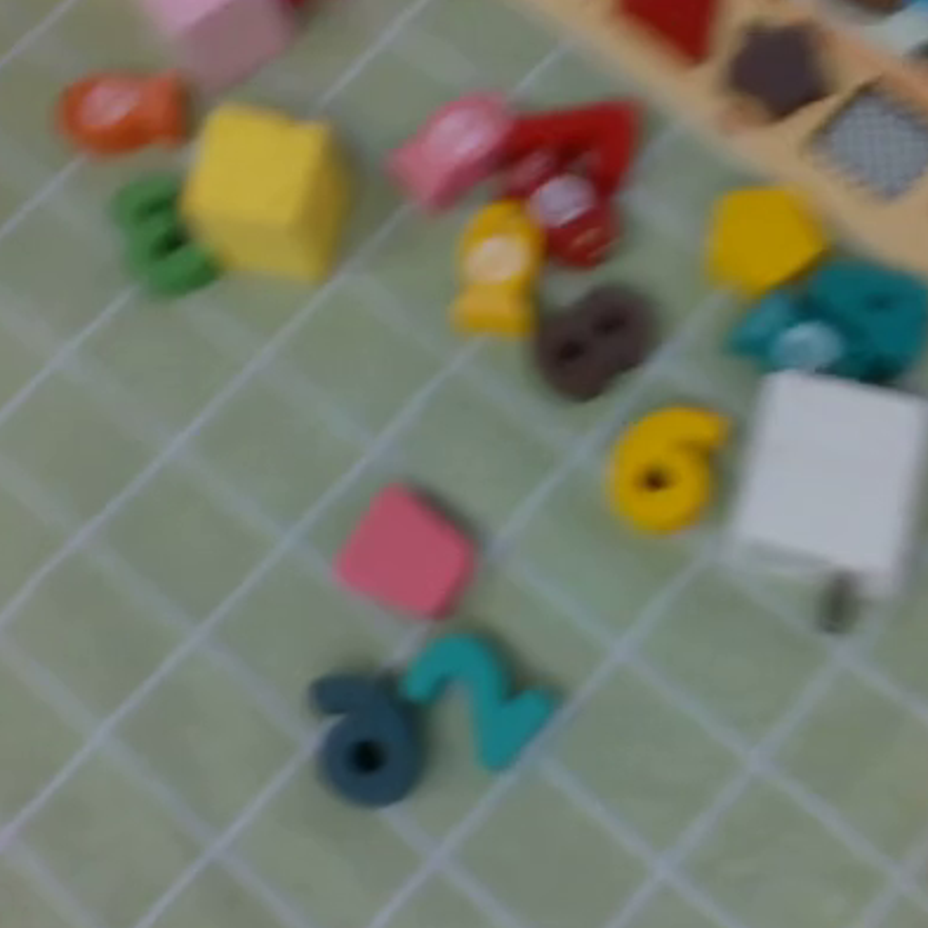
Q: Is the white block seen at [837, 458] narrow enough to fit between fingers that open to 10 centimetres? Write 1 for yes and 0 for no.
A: 1
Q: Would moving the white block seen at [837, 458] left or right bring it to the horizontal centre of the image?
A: left
